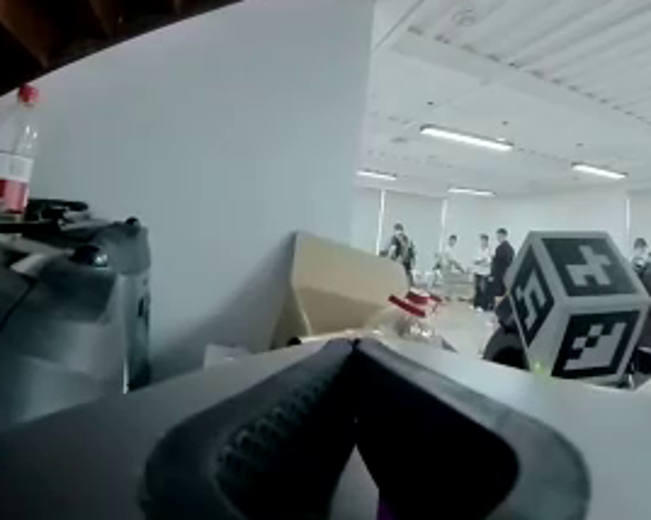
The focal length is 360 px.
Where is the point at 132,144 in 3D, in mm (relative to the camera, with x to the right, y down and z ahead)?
(-752, -412, 1283)

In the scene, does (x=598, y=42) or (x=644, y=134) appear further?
(x=644, y=134)

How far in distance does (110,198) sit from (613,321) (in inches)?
59.52

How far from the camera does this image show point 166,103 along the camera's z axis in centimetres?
128.8

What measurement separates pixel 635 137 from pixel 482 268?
9.477 ft

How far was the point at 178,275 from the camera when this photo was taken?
4.669 ft

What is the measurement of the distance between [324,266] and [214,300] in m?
0.457

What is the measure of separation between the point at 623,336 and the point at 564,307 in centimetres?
5.2

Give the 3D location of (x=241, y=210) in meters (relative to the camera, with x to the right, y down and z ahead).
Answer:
(-0.340, -0.193, 1.463)

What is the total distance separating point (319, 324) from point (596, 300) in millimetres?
1212

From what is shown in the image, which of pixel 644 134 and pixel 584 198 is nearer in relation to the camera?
pixel 644 134

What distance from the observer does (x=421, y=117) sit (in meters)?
3.777

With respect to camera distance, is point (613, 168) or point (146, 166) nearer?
point (146, 166)

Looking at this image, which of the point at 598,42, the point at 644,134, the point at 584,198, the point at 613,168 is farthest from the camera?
the point at 584,198

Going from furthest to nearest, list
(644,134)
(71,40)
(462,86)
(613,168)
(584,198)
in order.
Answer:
(584,198)
(613,168)
(644,134)
(462,86)
(71,40)

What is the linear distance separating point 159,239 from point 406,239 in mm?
4381

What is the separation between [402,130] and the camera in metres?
3.874

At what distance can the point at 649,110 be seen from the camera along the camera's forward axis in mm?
2680

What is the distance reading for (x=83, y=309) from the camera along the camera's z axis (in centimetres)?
34.0

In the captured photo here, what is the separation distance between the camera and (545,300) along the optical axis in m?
0.204

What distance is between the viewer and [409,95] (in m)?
3.257

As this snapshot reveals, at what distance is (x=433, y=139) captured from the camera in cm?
394.6

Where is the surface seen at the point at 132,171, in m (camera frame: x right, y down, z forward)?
(-0.748, -0.311, 1.305)
